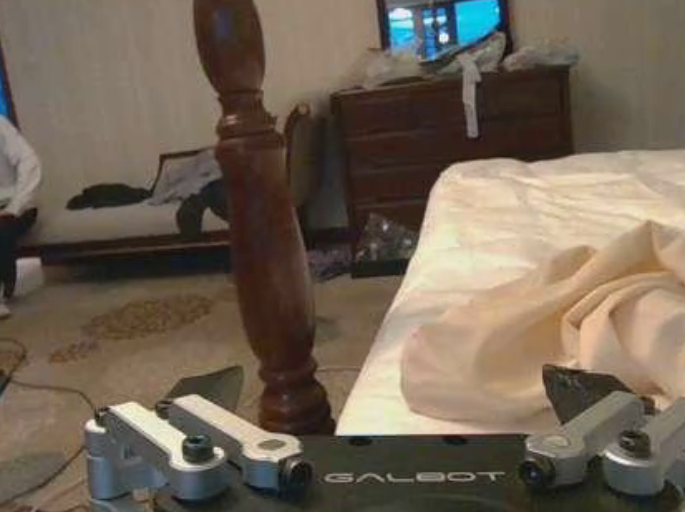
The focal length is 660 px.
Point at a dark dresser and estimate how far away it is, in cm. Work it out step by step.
Location: (402, 130)
Endpoints: (343, 167), (571, 133)
Apparent span = sqrt((571 - 343)^2 + (167 - 133)^2) = 231 px
Real span: about 115.3 cm
Depth = focal length * real span / apparent span = 660 * 115.3 / 231 = 329.4 cm
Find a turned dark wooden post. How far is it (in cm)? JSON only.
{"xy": [269, 265], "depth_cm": 81.1}
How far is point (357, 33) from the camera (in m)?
3.749
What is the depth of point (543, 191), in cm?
137.5
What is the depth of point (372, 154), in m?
3.379
